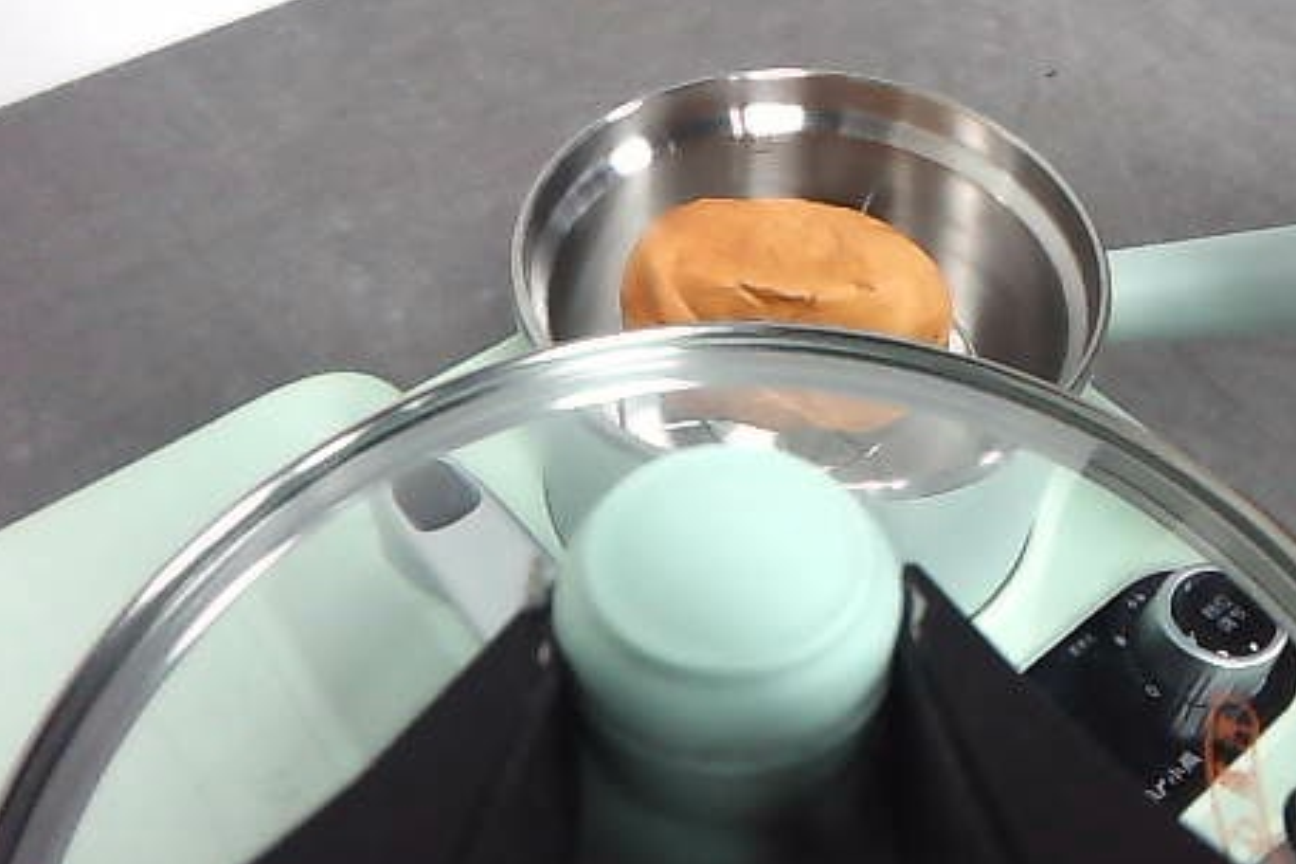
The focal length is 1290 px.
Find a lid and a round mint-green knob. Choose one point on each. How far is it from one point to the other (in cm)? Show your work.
Lid: pixel (333, 655), depth ≈ 31.7 cm
Round mint-green knob: pixel (726, 603), depth ≈ 10.8 cm
Difference in the image plane ≈ 11.4 cm
Depth difference = 31.7 - 10.8 = 20.9 cm
Straight-line distance = √(difference in the image plane² + depth difference²) = √(11.4² + 20.9²) = 23.8 cm
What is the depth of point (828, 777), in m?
0.106
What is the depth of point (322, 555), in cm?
33.7
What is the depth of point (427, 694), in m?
0.310
